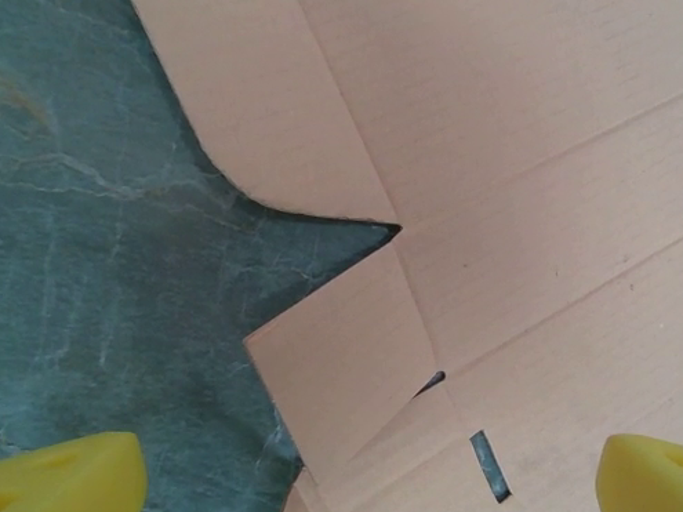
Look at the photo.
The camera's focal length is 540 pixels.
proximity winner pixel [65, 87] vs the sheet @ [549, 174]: pixel [65, 87]
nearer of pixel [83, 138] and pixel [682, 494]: pixel [682, 494]
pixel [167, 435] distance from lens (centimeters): 12
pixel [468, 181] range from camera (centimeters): 14
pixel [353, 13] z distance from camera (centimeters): 13
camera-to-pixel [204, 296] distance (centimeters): 12
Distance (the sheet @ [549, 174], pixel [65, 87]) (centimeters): 12
